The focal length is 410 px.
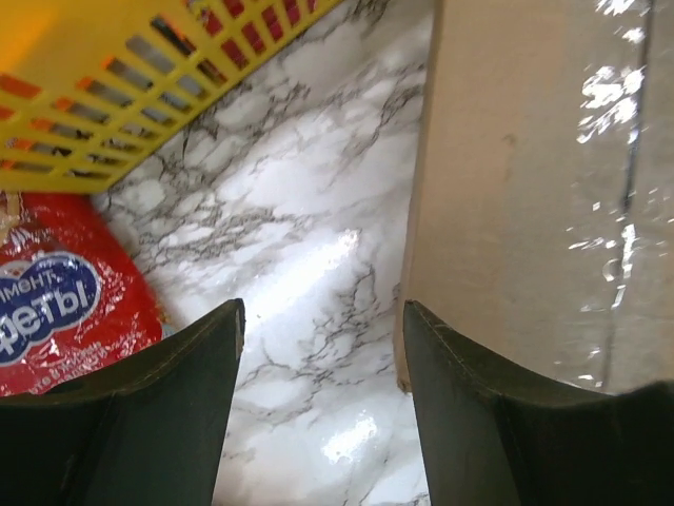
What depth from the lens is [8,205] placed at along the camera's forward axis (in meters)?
0.260

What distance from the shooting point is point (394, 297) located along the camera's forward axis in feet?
0.912

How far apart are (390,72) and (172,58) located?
0.463ft

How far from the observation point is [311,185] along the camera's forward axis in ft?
0.934

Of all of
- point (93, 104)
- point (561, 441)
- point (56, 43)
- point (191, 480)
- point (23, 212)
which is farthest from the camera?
point (23, 212)

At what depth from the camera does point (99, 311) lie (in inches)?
10.31

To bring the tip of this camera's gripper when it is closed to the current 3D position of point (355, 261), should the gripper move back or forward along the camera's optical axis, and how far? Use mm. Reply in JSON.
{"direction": "forward", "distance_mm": 132}

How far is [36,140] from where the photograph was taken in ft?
0.683

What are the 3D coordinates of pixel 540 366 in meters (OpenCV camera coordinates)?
(0.088, 0.047, 0.179)

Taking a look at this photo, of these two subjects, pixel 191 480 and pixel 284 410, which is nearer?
pixel 191 480

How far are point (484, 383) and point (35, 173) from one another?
0.251 m

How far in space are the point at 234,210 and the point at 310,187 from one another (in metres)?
0.056

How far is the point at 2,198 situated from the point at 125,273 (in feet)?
0.286

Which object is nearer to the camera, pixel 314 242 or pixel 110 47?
pixel 110 47

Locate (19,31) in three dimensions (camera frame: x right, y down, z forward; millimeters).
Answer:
(-115, -81, 147)

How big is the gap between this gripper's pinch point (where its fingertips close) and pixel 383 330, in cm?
13.7

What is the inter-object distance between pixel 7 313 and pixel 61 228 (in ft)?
0.198

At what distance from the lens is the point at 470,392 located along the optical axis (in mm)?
75

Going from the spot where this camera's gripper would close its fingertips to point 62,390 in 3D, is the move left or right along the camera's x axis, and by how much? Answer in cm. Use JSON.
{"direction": "left", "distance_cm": 4.2}

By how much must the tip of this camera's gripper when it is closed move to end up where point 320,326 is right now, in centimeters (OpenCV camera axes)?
(-0.7, 2.8, 13.3)

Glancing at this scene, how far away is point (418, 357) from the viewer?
123 mm

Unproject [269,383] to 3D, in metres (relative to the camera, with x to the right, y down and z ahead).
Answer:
(-0.049, 0.087, 0.286)

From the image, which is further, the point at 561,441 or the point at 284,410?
the point at 284,410

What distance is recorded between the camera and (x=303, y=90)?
286mm

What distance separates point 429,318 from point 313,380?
180 mm

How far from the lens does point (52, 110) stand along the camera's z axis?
0.622 feet

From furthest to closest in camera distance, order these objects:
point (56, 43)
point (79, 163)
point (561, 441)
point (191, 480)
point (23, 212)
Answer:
point (23, 212), point (79, 163), point (56, 43), point (191, 480), point (561, 441)
